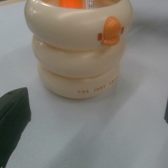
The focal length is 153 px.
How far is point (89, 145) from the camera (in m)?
0.143
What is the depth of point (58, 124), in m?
0.157
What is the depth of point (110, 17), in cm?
11.2
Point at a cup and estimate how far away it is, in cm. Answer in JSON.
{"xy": [79, 45], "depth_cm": 11.9}
